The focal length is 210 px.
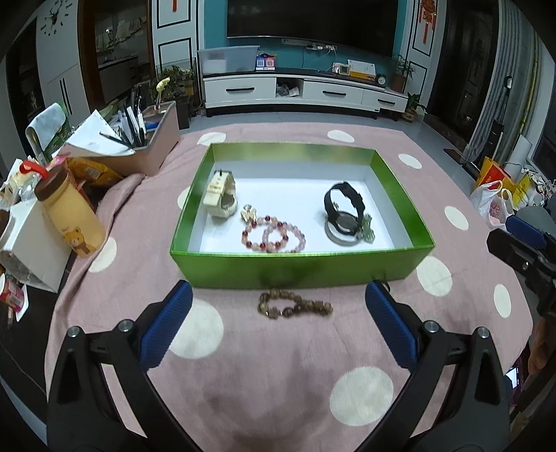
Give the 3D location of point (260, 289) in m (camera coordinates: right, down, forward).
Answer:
(-0.019, 0.077, 0.229)

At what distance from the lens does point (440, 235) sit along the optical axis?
29.9 centimetres

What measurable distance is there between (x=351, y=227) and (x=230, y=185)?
0.186m

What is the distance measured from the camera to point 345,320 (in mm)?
210

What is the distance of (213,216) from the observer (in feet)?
0.982

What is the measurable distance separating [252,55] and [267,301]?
1.788 metres

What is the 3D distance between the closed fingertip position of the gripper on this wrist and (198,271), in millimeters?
102

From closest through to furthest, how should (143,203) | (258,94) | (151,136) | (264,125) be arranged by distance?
(143,203)
(151,136)
(264,125)
(258,94)

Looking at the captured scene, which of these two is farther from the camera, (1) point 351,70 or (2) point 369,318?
(1) point 351,70

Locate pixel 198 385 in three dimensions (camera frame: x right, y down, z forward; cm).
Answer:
(-7.8, 16.2, 15.3)

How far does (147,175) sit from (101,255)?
19.3cm

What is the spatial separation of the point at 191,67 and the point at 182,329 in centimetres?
210.5

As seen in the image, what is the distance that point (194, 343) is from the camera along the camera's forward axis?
183mm

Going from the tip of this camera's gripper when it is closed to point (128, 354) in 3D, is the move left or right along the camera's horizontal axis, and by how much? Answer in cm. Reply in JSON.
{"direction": "left", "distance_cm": 5.0}

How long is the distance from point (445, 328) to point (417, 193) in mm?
277

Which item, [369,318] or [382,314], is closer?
[382,314]

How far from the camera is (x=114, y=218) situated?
28.6cm

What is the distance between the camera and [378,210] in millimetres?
322

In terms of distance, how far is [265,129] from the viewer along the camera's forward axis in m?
0.494

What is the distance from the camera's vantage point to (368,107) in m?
1.776

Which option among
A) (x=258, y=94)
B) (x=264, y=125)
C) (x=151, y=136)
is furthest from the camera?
(x=258, y=94)

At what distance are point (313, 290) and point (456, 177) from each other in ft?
6.092

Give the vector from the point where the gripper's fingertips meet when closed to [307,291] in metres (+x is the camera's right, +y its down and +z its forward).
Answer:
(0.034, 0.046, 0.103)

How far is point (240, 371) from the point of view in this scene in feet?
0.554

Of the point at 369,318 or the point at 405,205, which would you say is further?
the point at 405,205

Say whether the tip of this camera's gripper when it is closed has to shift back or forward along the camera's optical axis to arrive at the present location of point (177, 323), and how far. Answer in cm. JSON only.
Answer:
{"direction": "back", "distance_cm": 4.4}

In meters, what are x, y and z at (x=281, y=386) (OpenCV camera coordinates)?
(0.003, 0.160, 0.160)
